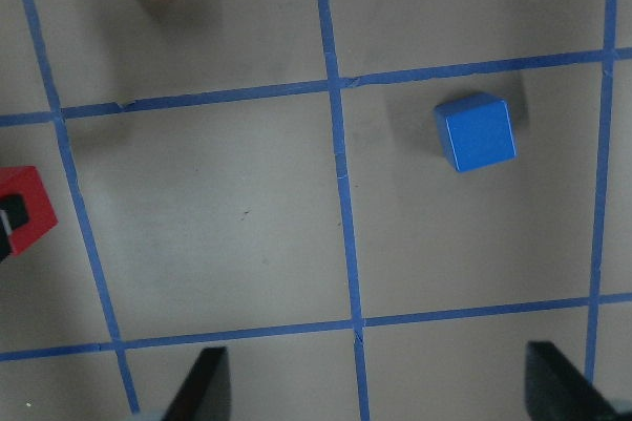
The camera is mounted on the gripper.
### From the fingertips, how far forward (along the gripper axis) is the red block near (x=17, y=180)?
18.6 cm

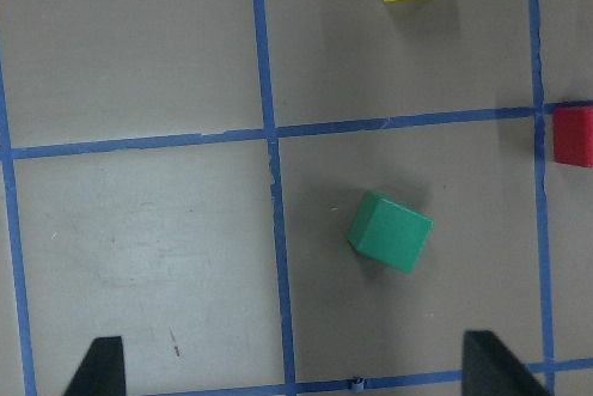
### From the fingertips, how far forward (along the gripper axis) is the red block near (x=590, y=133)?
29.7 cm

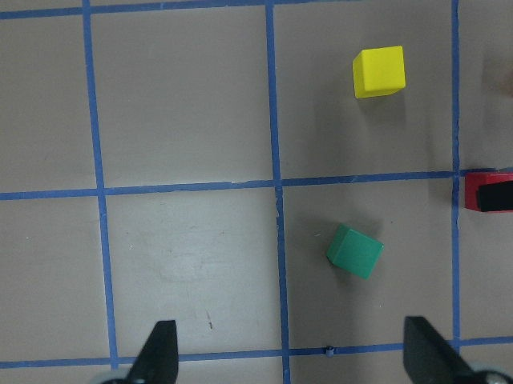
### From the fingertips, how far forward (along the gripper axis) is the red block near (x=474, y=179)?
33.1 cm

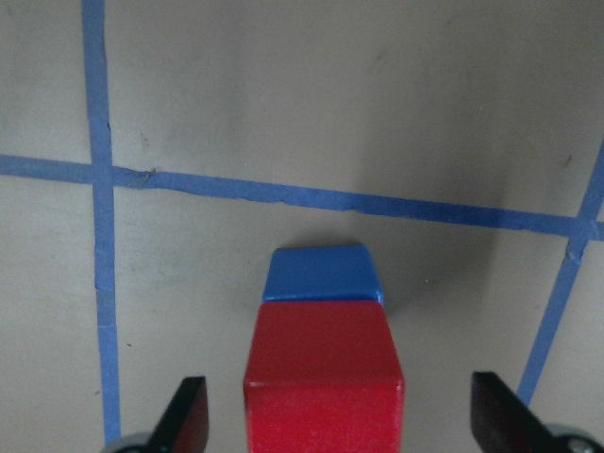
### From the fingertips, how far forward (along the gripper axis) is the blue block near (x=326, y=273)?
3.8 cm

